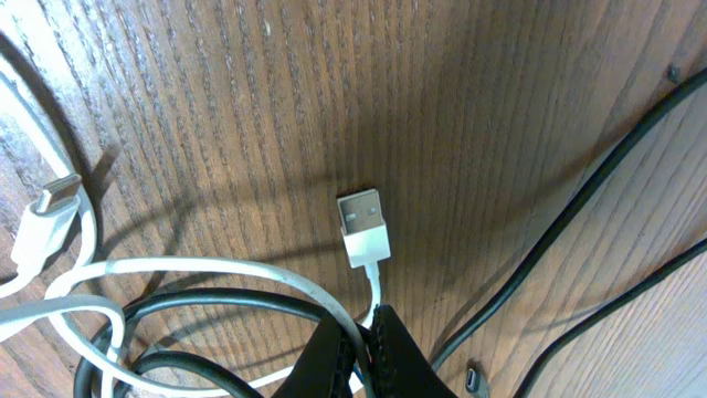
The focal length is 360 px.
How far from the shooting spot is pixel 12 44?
6.7 centimetres

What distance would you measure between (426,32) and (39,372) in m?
0.155

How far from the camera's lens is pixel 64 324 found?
98mm

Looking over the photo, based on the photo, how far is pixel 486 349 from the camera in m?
0.182

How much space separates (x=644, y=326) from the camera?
219 millimetres

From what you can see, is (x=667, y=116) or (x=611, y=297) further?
(x=611, y=297)

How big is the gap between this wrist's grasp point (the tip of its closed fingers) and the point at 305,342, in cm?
5.2

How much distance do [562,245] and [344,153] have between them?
107mm

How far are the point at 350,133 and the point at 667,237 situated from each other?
16.8 centimetres

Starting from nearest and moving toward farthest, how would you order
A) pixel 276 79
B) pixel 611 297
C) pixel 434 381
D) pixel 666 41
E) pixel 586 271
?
pixel 434 381
pixel 276 79
pixel 666 41
pixel 586 271
pixel 611 297

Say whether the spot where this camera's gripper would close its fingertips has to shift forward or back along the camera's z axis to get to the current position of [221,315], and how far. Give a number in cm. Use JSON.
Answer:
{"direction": "forward", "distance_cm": 2.4}

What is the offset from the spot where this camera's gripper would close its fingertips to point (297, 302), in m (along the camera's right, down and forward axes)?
(-0.015, -0.005, 0.004)

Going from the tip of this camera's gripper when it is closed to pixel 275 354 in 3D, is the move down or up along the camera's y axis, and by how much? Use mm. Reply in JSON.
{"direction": "down", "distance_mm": 26}

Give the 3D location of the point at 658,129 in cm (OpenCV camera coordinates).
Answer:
(10.6, -2.4, 12.5)

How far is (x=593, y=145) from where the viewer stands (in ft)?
0.396

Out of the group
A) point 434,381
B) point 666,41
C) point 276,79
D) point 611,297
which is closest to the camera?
point 434,381

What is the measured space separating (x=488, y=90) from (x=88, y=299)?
0.388 ft

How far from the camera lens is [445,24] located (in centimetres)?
8.6

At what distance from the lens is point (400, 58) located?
8.7cm

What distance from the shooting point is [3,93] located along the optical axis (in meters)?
0.069

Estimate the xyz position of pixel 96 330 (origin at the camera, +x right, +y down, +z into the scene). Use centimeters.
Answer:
(-8.0, 4.0, 10.9)

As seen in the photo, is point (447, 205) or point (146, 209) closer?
point (146, 209)

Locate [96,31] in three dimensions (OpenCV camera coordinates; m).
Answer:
(-0.051, -0.033, 0.069)

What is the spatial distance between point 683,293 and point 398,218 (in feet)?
0.670

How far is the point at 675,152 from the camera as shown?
5.26 inches

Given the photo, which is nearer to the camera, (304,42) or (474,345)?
(304,42)

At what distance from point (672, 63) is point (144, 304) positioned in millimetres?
174
